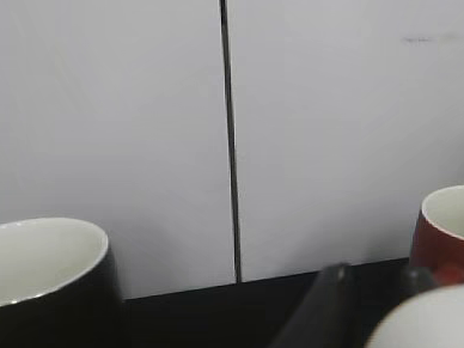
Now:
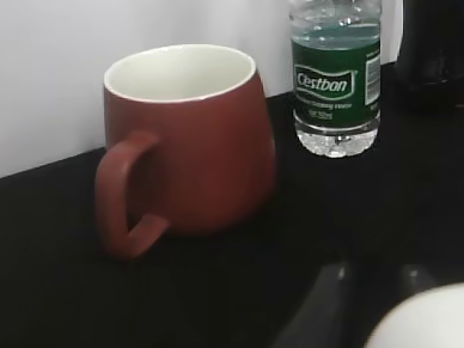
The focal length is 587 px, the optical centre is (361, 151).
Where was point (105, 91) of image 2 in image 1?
[420, 218]
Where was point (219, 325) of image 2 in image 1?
out of view
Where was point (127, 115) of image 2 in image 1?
[437, 244]
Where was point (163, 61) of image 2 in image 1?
[463, 198]
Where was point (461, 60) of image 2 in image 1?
out of view
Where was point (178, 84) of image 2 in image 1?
out of view
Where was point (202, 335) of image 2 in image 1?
out of view
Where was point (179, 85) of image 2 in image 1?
out of view
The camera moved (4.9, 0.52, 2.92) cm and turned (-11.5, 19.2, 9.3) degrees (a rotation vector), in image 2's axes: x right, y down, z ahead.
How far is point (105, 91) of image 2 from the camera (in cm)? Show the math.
Same point in image 1: (420, 218)
Lens distortion: small
Without the rotation = (420, 218) rotated by (11.5, -19.2, -9.3) degrees = (221, 105)
Parallax in x = 221 − 105 = 116 px
Pixels from centre = 221 − 361 = -140 px
Depth = (focal length × move right − pixels from centre × move ahead) ÷ parallax = (587 × 4.9 − (-140) × 2.92) ÷ 116 = (2876.3 − (-408.8)) ÷ 116 = 3285.1 ÷ 116 = 28.3 cm
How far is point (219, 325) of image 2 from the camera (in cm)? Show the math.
Same point in image 1: out of view, so can't triangulate
Estimated depth ≈ 25.0 cm
